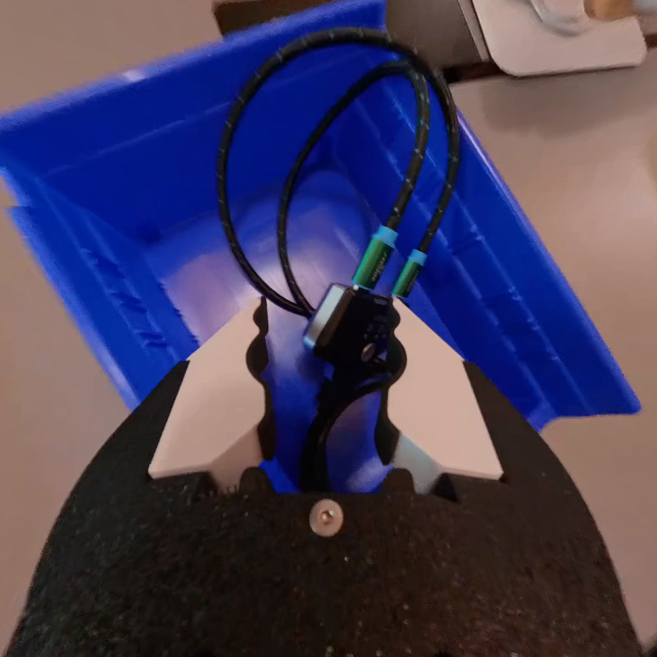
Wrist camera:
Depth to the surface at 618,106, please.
12.7 inches.
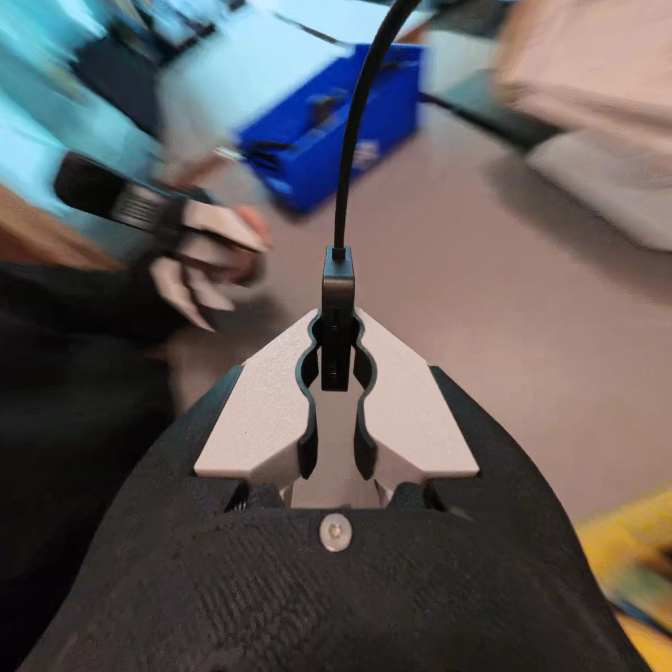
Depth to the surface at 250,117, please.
29.3 inches.
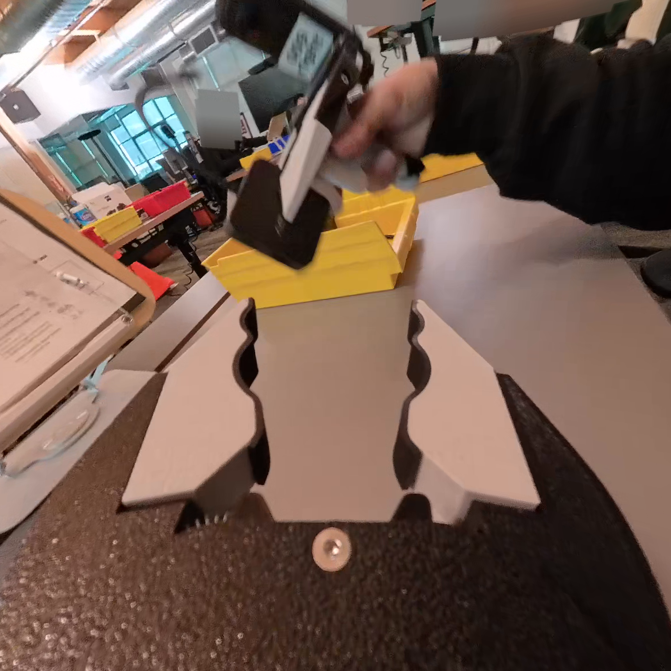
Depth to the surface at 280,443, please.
11.4 inches.
